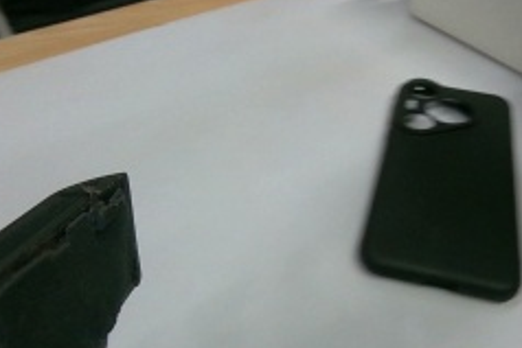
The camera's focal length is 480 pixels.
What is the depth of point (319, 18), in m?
0.421
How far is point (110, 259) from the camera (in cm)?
7.9
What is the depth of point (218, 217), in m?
0.251
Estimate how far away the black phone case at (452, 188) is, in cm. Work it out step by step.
Real span ≈ 7.3 cm
Edge pixels: (381, 172), (516, 203)
Span in pixels = sqrt((516 - 381)^2 + (203 - 172)^2) = 139 px
Distance = focal length * real span / span in pixels = 480 * 7.3 / 139 = 25.2 cm
